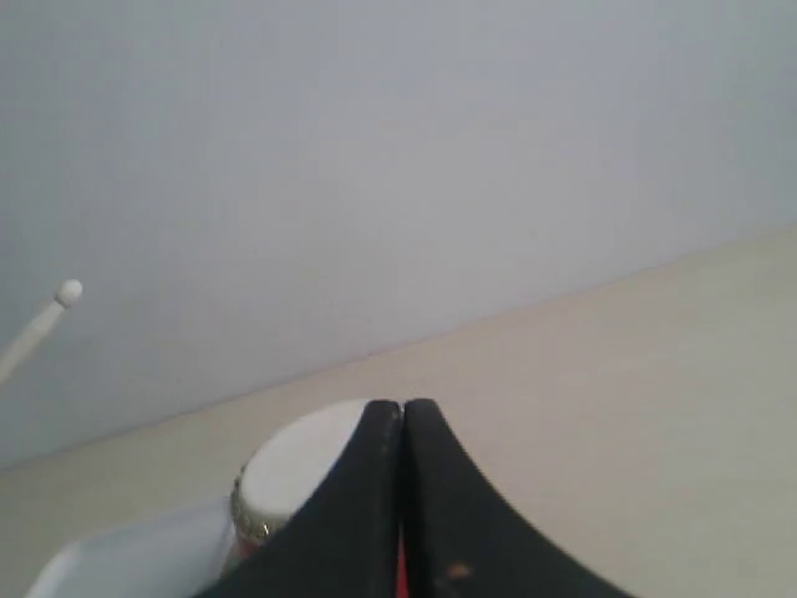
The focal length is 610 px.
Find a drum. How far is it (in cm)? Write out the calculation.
Pixel: (293, 480)
Endpoints: (236, 527), (344, 402)
Size in the image = sqrt((344 - 236)**2 + (527 - 402)**2) = 165 px
Actual size ~ 9.8 cm
Depth = focal length * actual size / size in the image = 610 * 9.8 / 165 = 36.2 cm
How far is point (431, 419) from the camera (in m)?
0.11
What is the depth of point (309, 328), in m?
0.71
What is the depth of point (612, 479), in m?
0.42
